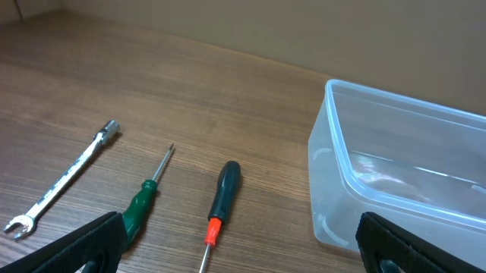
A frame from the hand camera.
Which way is the black-handled screwdriver located at (230, 174) from the fingertips, left or right, and how far (centimetres)?
left 1.4
What's the distance between the gripper's fingertips and the slim steel wrench located at (26, 220) (centimetres)? Leave out the unit.
21.6
What direction, left or right, puts the gripper in line with the green-handled screwdriver located at (135, 212)?
left
Report the distance the green-handled screwdriver located at (135, 212) lies ahead of the fingertips along the gripper's heading. (in centimetres) Leave out the unit.
9.7
